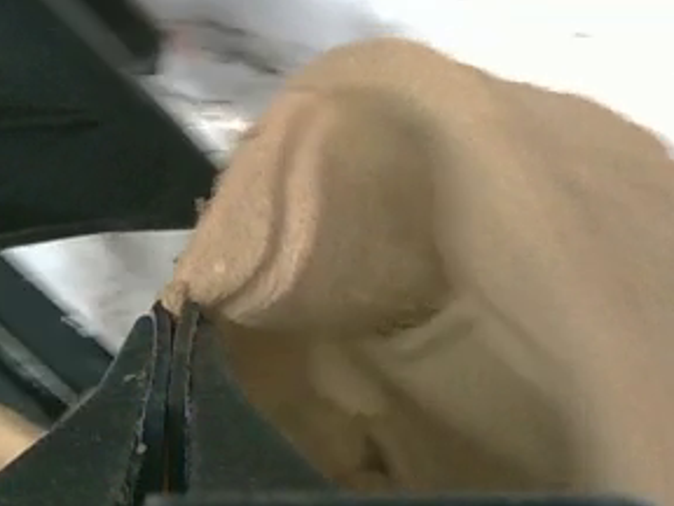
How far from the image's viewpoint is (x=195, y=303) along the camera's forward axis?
0.469ft

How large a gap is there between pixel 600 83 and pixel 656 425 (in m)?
0.105

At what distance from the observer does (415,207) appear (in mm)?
172

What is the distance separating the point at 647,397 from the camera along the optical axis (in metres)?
0.164

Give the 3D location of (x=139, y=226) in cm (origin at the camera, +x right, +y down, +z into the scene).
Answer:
(-4.0, -0.5, 18.1)

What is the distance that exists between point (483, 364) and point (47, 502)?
0.118m

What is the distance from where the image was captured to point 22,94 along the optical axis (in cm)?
15.6

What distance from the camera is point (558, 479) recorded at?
6.81 inches

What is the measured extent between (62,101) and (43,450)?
0.087 metres

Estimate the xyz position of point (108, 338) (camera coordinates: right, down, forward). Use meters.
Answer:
(-0.073, 0.027, 0.286)

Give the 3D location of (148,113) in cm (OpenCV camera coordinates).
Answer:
(-3.5, -2.6, 16.9)

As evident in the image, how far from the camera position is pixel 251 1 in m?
0.253

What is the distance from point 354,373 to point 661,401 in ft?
0.177

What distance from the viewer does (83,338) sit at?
291 millimetres

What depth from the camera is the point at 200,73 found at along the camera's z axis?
261 millimetres

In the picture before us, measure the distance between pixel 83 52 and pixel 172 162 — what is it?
29 mm

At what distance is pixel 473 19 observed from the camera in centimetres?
24.2
